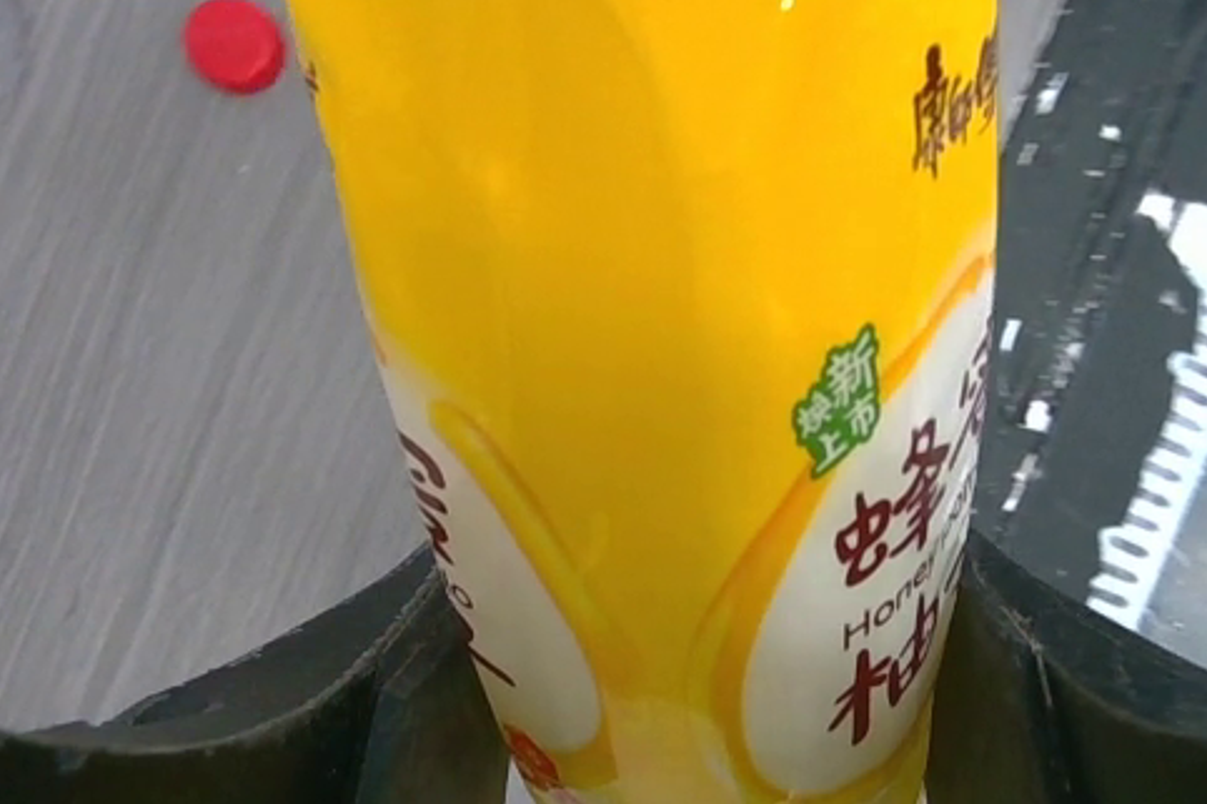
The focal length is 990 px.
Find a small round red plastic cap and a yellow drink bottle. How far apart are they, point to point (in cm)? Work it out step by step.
Small round red plastic cap: at (231, 36), depth ≈ 33.2 cm
Yellow drink bottle: at (649, 51), depth ≈ 5.9 cm
Difference in the image plane ≈ 19.5 cm
Depth difference = 33.2 - 5.9 = 27.3 cm
Straight-line distance = √(difference in the image plane² + depth difference²) = √(19.5² + 27.3²) = 33.5 cm
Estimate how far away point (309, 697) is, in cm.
7.4
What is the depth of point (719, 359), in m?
0.069
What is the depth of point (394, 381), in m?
0.079
